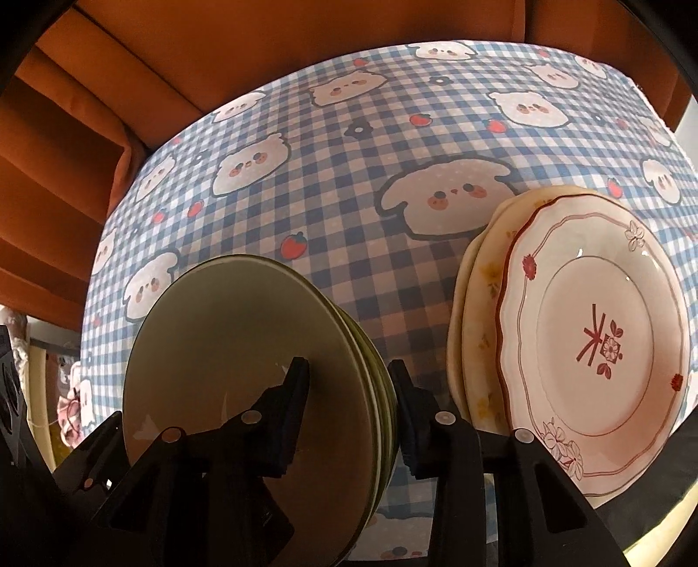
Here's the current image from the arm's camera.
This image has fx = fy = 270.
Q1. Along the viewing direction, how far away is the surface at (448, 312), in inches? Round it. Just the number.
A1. 6

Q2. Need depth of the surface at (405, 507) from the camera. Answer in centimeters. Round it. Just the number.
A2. 13

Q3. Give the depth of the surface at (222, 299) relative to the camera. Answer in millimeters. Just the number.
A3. 104

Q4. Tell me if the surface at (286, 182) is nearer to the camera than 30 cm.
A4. yes

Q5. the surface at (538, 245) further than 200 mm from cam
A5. no

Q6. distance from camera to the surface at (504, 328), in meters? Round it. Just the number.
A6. 0.10

